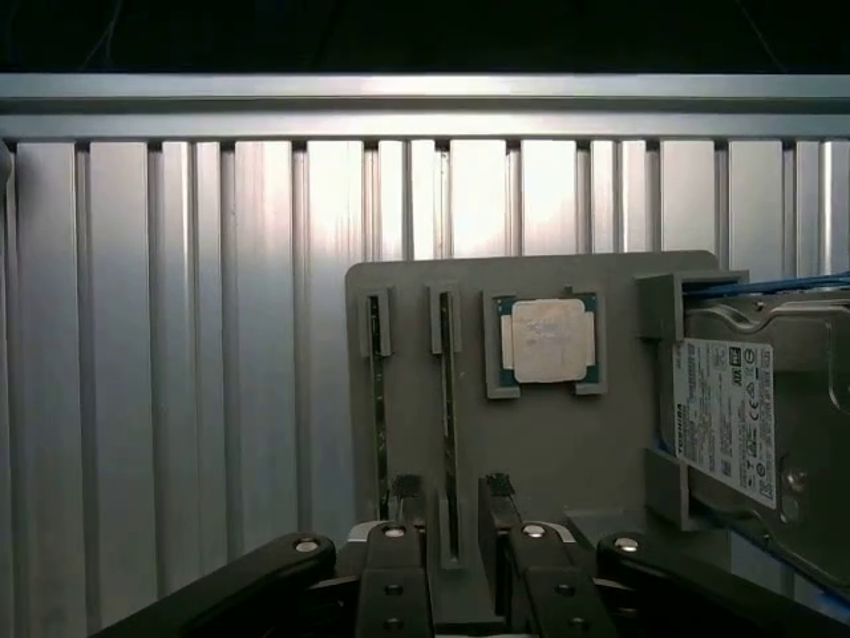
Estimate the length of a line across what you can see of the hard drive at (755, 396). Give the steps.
Physical size ≈ 9.9 cm
Opposite edges: (755, 294), (755, 541)
Apparent size = 541 - 294 = 247 px
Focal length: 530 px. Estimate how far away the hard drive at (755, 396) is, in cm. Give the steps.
Distance from the camera = focal length × physical size / apparent size = 530 × 9.9 / 247 = 21.2 cm
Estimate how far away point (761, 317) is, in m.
0.201
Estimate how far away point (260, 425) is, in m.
0.289
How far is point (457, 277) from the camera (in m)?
0.284
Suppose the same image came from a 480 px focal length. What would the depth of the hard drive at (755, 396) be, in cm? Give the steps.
Distance from the camera = focal length × physical size / apparent size = 480 × 9.9 / 247 = 19.2 cm
